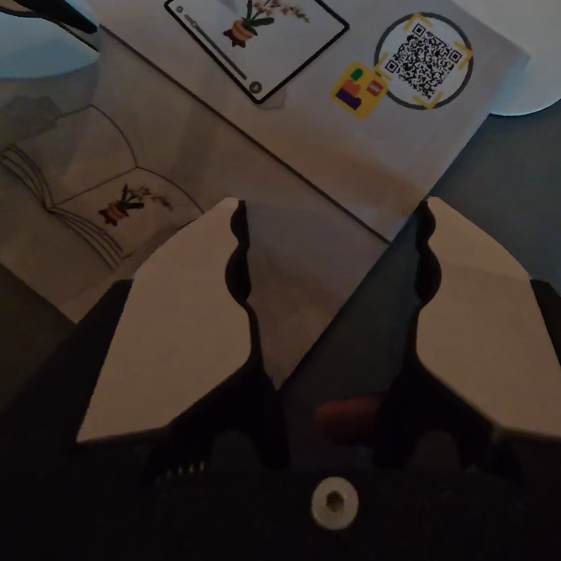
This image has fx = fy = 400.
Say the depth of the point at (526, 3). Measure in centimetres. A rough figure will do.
12 centimeters
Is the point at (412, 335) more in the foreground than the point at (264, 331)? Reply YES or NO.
YES
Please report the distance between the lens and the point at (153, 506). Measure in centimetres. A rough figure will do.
6 centimeters
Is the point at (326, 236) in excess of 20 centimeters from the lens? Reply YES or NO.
NO
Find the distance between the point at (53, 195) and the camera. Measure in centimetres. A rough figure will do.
15 centimeters
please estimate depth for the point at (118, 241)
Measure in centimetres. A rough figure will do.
15 centimeters
